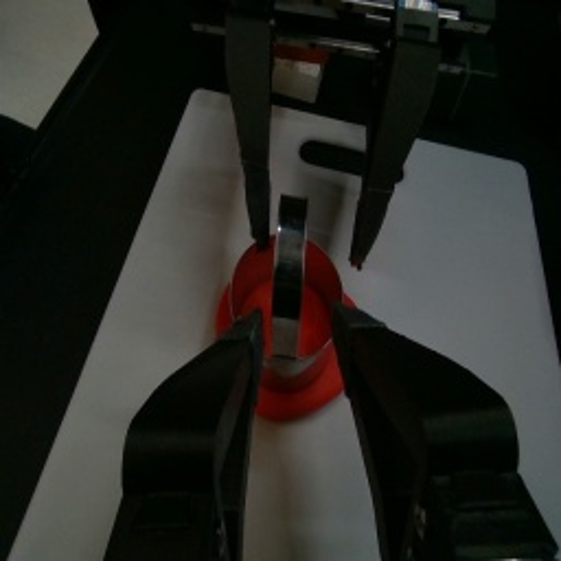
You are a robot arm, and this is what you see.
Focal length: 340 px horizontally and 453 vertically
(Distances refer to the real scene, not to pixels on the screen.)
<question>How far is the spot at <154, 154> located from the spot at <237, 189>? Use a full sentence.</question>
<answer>From the spot at <154, 154> to the spot at <237, 189> it is 3.1 inches.</answer>
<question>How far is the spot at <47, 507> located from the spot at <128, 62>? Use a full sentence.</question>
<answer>From the spot at <47, 507> to the spot at <128, 62> it is 11.9 inches.</answer>
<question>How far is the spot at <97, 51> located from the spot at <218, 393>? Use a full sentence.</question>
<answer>From the spot at <97, 51> to the spot at <218, 393> it is 14.5 inches.</answer>
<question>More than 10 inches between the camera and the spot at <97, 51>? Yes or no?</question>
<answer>Yes</answer>
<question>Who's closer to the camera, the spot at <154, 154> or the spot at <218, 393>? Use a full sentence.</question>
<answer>Between the spot at <154, 154> and the spot at <218, 393>, the lens is nearest to the spot at <218, 393>.</answer>
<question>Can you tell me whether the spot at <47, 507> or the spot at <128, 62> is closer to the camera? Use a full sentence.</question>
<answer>Of the two, the spot at <47, 507> and the spot at <128, 62>, the one nearest the camera is the spot at <47, 507>.</answer>
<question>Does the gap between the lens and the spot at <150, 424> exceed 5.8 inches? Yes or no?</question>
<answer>No</answer>
